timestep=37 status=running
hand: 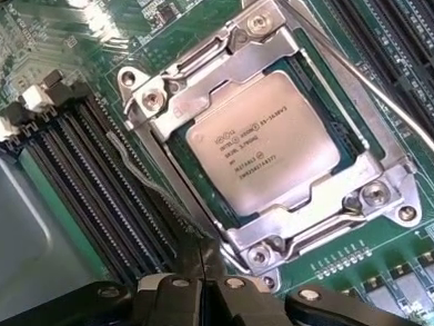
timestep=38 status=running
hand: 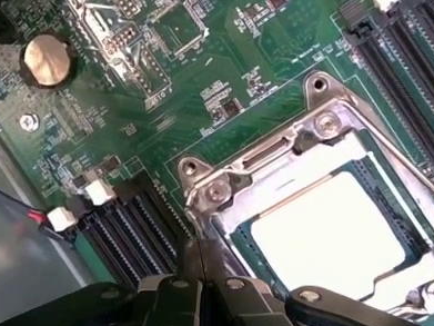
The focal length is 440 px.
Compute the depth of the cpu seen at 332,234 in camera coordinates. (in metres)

Looks like 0.154 metres.

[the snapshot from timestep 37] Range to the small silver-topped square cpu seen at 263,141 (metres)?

0.152 metres, roughly.

